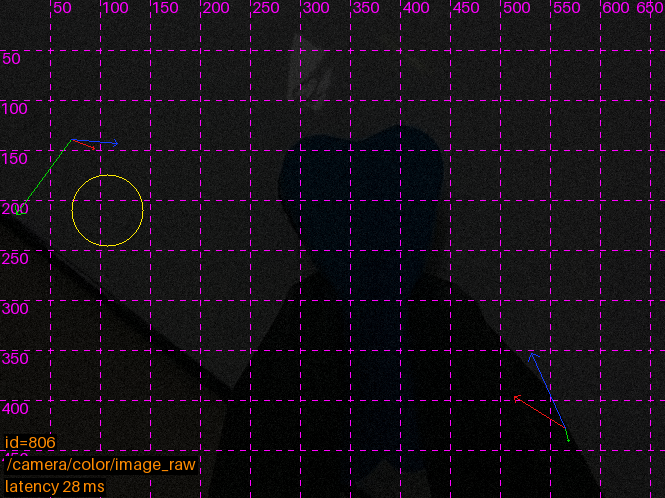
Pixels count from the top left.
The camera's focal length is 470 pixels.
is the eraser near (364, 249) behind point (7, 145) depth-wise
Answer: No
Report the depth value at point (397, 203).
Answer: 9.5 centimetres
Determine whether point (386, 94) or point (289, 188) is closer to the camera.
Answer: Point (289, 188)
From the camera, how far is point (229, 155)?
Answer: 12.2 centimetres
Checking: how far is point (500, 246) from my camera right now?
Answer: 11.5 centimetres
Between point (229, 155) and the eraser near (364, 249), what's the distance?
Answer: 5.2 centimetres
